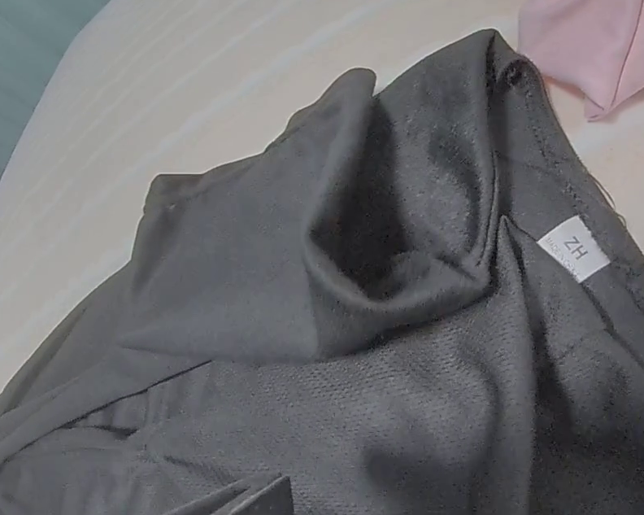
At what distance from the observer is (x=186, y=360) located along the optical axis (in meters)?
0.175

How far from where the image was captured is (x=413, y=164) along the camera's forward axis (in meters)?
0.134

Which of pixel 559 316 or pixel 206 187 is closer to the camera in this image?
pixel 559 316

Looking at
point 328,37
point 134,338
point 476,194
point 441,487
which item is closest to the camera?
point 441,487

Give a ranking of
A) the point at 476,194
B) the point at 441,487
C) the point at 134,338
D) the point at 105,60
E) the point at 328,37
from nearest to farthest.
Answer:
1. the point at 441,487
2. the point at 476,194
3. the point at 134,338
4. the point at 328,37
5. the point at 105,60

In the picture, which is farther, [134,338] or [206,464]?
[134,338]

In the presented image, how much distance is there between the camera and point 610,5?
0.332 feet

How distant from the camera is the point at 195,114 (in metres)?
0.313

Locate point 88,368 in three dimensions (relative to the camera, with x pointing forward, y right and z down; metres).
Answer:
(0.223, -0.128, 0.057)

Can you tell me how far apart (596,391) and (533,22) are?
13.1 cm

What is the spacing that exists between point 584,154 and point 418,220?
0.203ft

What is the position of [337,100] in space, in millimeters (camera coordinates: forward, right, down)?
(157, 4, -59)

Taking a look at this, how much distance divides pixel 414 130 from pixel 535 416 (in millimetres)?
98

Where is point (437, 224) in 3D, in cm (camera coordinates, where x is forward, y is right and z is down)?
(12.4, 3.4, -1.0)

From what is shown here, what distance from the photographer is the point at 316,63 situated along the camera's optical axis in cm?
24.1

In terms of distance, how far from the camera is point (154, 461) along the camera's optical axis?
175mm

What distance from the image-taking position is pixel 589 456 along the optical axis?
83 millimetres

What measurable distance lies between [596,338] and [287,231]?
0.337ft

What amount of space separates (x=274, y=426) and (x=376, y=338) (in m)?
0.048

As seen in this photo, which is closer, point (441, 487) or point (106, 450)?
point (441, 487)

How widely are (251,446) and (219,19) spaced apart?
38.1 centimetres

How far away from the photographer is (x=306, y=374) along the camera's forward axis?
0.442ft

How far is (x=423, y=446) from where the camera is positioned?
104mm
